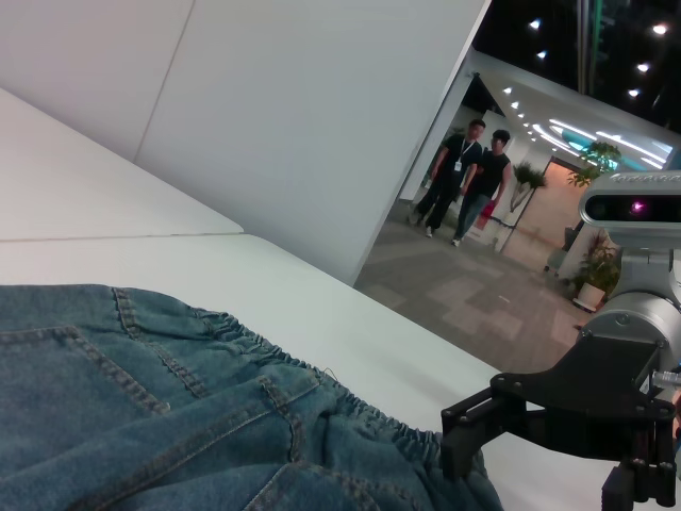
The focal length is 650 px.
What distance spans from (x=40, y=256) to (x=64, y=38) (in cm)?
64.1

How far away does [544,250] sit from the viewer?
516.0 centimetres

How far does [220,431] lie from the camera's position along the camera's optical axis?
32.8 centimetres

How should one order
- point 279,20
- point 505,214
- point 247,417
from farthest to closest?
point 505,214, point 279,20, point 247,417

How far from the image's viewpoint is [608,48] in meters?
4.61

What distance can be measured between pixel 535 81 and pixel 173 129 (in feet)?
15.26

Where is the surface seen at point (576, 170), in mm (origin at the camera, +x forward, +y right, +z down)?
(5066, 1883, -686)

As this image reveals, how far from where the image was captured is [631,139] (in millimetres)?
4957

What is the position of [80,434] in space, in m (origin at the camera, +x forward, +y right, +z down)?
(0.319, -0.123, 0.086)

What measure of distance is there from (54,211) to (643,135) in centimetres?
511.0

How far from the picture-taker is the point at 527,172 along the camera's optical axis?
202.62 inches

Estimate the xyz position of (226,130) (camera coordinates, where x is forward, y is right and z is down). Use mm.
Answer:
(947, -156, -188)

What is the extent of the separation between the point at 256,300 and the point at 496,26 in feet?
15.79

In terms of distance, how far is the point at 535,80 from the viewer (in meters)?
5.09

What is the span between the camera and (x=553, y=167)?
5098 mm

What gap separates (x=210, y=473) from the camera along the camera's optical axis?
0.31 meters

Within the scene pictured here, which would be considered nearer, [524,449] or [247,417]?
[247,417]

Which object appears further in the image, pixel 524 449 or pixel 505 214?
pixel 505 214

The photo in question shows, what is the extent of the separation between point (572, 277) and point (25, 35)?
4656mm

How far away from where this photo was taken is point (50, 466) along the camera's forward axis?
247 millimetres

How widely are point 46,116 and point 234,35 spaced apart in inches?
13.17

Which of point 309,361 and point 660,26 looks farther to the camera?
point 660,26

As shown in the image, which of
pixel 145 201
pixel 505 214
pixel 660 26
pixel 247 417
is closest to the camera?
pixel 247 417
